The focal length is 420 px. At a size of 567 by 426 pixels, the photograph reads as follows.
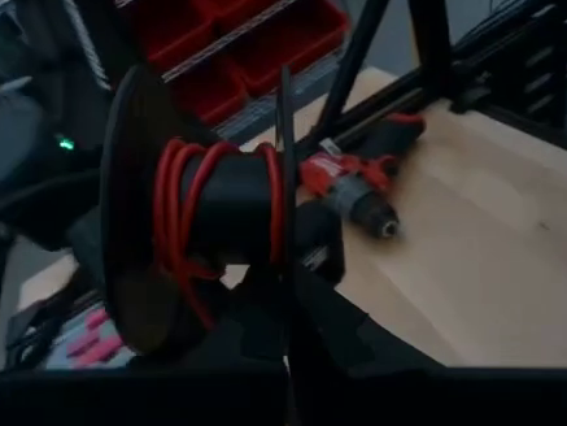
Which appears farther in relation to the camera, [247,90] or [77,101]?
[247,90]

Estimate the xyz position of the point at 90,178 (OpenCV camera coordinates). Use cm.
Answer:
(-10.1, -1.8, 21.2)

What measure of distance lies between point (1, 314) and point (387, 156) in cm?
230.1

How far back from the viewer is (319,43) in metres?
1.934

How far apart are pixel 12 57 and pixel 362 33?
3194 mm

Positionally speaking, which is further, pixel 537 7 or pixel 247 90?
pixel 247 90

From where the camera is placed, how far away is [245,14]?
1.759m

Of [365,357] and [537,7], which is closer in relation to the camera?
[365,357]

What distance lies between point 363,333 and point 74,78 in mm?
325

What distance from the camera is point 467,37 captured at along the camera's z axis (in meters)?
0.683

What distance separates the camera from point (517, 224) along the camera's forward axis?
0.443 m

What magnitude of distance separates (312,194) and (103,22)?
1.007 ft

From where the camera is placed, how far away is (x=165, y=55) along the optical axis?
66.29 inches

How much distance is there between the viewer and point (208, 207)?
110mm

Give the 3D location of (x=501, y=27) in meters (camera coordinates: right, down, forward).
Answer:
(0.334, -0.285, 0.664)

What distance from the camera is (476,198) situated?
1.591 ft

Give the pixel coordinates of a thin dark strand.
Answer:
(282, 140)

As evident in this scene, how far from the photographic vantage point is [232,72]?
1868 mm
